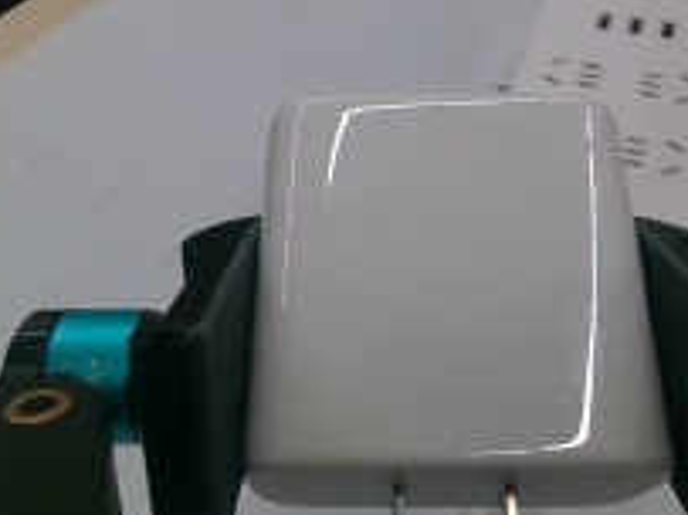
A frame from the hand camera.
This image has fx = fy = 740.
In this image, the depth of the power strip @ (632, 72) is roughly 30.6 cm.
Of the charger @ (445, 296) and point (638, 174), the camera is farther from point (638, 174).
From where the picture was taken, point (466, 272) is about 9.4 cm away.
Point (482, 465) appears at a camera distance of 8.4 cm.
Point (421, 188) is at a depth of 10.1 cm.
